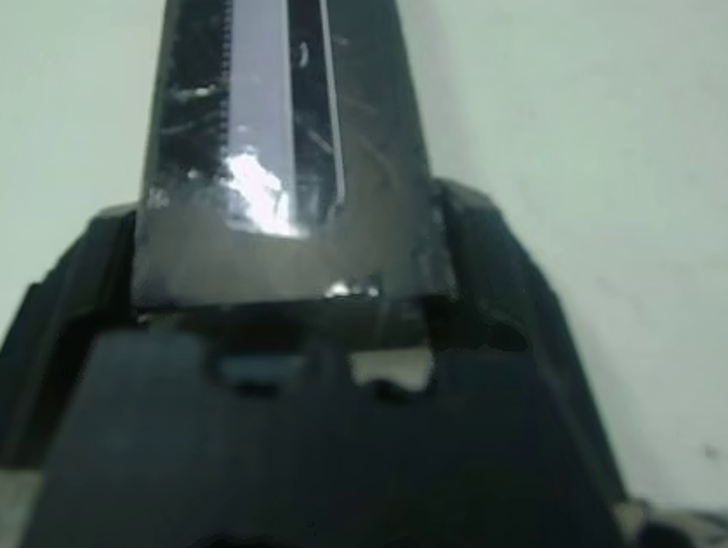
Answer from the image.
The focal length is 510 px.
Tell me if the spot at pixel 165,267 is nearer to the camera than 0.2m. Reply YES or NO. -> YES
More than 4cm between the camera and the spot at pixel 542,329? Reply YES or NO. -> YES
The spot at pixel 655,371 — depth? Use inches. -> It's about 5.0in away.
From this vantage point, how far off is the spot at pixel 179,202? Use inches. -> Roughly 3.5in.
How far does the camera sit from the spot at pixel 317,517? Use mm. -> It's about 44mm away.
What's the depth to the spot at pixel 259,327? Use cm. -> Estimated at 8.3cm.
